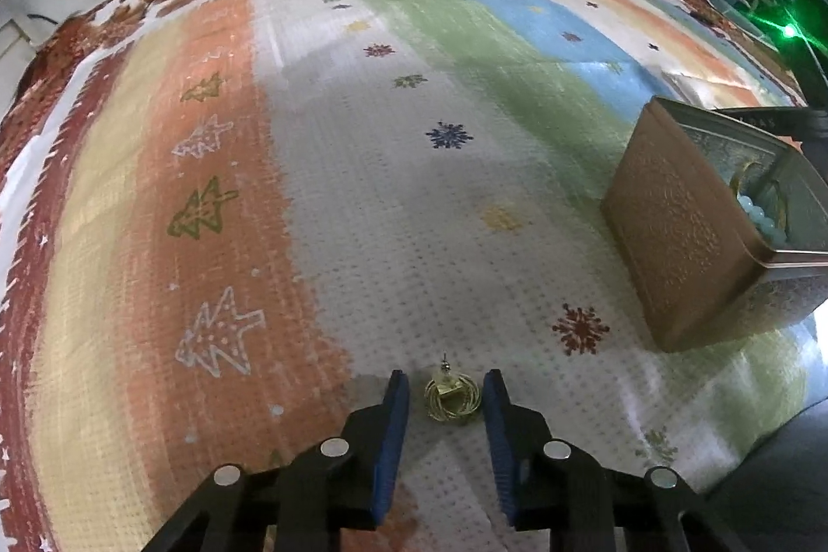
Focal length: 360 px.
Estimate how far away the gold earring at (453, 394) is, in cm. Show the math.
Actual size ≈ 1.8 cm
Edges: (439, 421), (464, 374)
Apparent size = √((464 − 439)² + (421 − 374)²) = 53 px
Distance = focal length × actual size / apparent size = 360 × 1.8 / 53 = 12.2 cm
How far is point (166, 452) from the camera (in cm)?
9.4
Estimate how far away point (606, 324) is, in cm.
13.6
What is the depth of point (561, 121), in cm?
19.7
